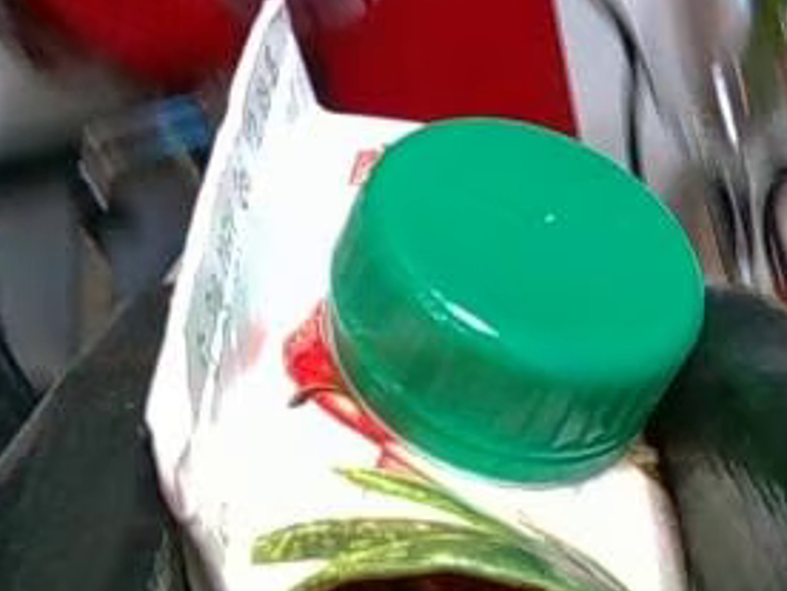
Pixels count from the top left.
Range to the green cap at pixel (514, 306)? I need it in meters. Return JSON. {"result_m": 0.076}
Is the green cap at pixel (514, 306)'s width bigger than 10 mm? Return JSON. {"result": true}
